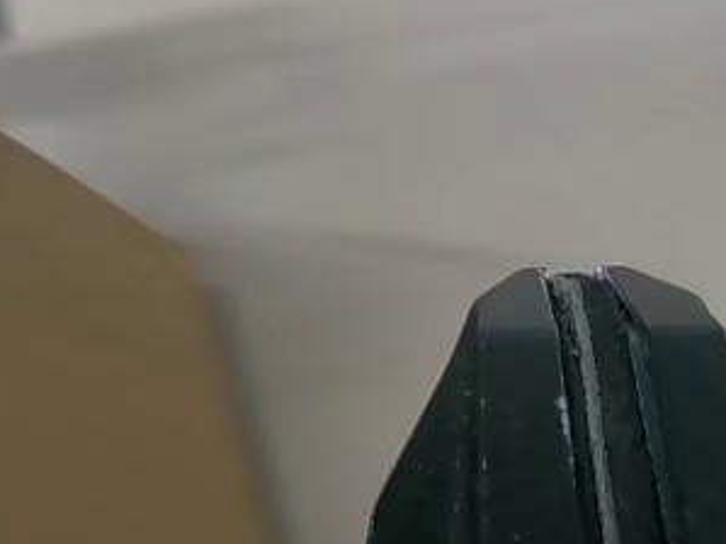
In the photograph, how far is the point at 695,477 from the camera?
0.063m

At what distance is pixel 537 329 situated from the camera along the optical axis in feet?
0.242

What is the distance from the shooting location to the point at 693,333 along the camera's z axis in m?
0.073

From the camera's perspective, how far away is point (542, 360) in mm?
71
